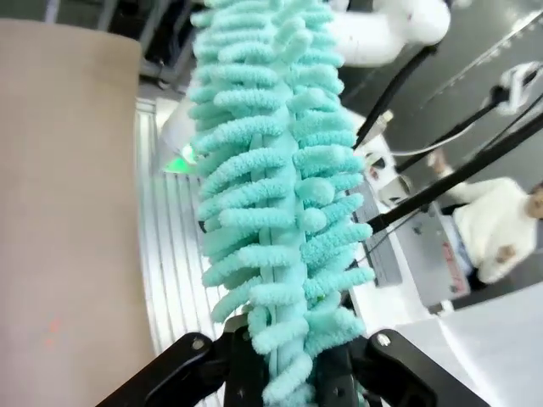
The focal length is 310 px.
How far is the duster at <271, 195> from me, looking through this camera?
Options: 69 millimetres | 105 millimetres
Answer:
105 millimetres
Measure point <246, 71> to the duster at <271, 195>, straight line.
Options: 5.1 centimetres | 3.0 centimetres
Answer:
5.1 centimetres
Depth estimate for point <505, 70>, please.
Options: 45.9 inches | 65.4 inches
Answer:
65.4 inches
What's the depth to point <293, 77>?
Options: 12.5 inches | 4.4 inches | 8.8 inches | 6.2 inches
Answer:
4.4 inches
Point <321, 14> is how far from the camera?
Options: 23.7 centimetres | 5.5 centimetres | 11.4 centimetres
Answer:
11.4 centimetres
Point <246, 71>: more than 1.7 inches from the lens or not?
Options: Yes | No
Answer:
Yes
